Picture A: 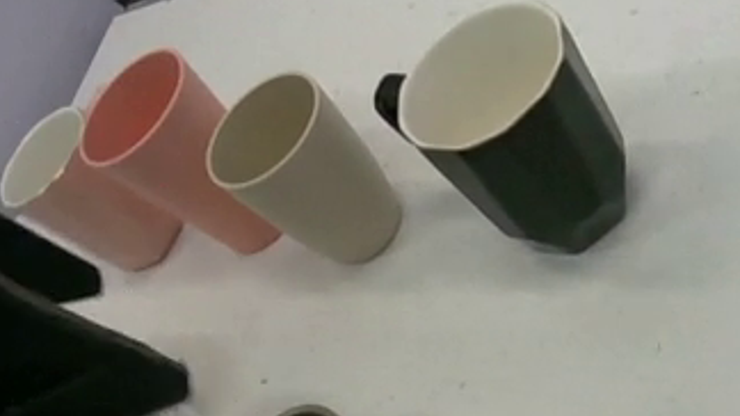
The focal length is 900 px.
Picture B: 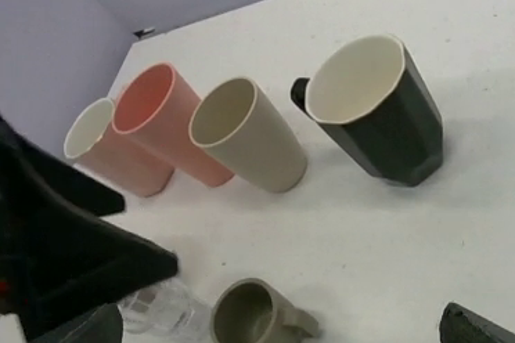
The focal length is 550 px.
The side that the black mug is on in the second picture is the right.
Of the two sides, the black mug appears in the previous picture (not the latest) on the right.
